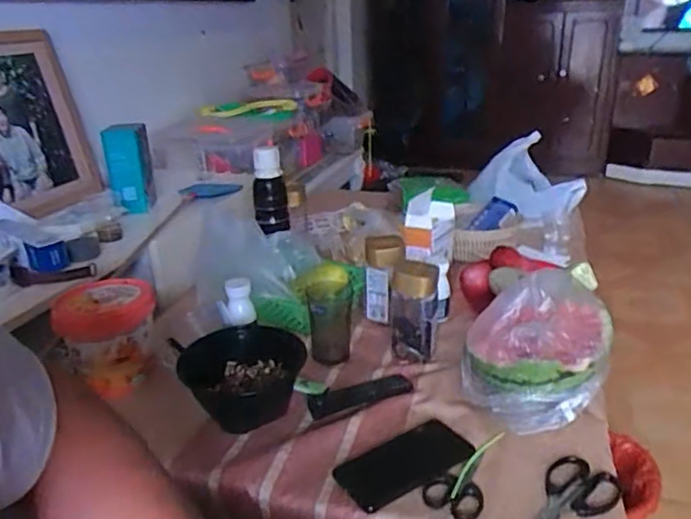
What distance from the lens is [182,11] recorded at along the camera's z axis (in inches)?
68.90

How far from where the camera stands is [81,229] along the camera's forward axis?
109.6 cm

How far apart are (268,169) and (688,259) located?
1600 mm

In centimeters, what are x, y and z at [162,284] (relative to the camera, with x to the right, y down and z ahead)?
(-36.5, 5.0, 115.9)

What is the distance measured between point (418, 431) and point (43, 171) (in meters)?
0.998

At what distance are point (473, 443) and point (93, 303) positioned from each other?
54.4 centimetres

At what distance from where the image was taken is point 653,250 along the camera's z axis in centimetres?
210.3

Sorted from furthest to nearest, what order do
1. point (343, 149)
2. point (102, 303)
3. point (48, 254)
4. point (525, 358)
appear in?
point (343, 149) > point (48, 254) > point (102, 303) > point (525, 358)

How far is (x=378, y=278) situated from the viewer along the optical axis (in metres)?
0.955

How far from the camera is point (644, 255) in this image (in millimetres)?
2079

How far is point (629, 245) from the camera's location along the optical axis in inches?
84.62

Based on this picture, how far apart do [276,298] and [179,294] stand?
0.994 ft

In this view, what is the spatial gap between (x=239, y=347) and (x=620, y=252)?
1.739m

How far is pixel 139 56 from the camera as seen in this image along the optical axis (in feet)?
5.375

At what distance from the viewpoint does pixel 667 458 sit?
123.4 cm

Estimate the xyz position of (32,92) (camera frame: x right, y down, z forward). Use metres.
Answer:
(-0.674, -0.360, 1.254)

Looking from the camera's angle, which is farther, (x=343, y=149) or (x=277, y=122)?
(x=343, y=149)

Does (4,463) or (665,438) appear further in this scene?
(665,438)

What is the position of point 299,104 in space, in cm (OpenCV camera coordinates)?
(-14.6, -48.8, 183.8)

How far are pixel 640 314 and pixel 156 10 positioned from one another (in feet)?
5.616

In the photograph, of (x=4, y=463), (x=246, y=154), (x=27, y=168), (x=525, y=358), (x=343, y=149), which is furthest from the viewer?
(x=343, y=149)

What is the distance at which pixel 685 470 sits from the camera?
47.39 inches
